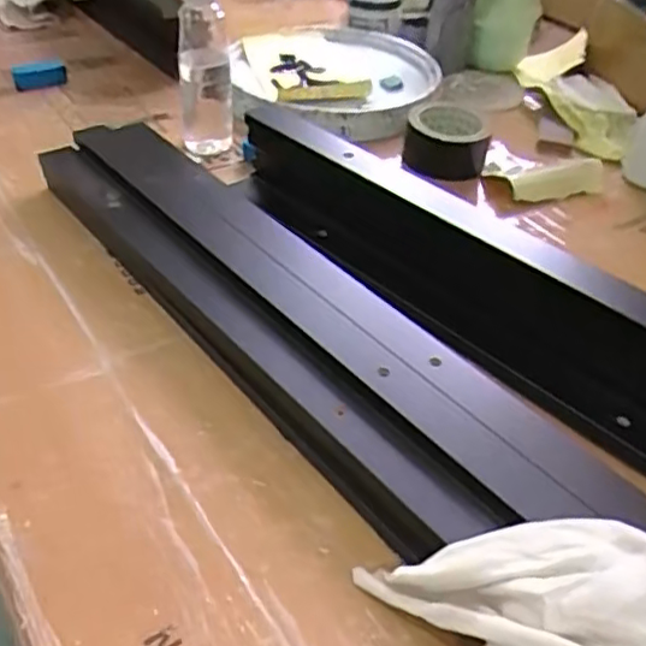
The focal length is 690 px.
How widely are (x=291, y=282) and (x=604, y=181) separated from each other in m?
0.435

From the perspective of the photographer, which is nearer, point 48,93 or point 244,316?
point 244,316

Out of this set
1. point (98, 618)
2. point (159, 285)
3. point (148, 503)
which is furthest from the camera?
point (159, 285)

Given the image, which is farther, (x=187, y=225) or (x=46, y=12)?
(x=46, y=12)

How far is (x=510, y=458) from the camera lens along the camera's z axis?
520 mm

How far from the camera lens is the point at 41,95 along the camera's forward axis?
784 millimetres

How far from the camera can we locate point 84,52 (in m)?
0.895

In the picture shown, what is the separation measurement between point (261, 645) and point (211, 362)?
220 mm

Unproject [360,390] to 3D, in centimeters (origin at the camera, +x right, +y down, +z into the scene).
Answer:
(2.6, 4.7, 48.0)

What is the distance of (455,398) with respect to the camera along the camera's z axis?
493 mm

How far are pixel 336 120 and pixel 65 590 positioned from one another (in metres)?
0.577

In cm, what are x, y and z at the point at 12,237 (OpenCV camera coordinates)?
(-27.8, -7.6, 61.9)

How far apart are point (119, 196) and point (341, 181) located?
199mm

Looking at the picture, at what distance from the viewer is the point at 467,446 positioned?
0.516 metres

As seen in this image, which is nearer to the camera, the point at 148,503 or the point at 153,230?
the point at 148,503

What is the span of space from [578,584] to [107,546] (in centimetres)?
26.8

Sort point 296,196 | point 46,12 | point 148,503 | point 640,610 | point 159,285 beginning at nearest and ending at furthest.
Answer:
point 640,610, point 148,503, point 159,285, point 296,196, point 46,12

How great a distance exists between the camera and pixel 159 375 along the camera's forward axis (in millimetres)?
526

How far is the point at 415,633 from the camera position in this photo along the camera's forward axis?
1.269 feet

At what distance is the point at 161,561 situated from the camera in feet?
1.349

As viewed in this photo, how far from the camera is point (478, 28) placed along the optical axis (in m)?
0.892

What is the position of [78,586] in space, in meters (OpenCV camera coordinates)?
(-0.141, 0.152, 0.399)

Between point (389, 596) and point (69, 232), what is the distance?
0.427m
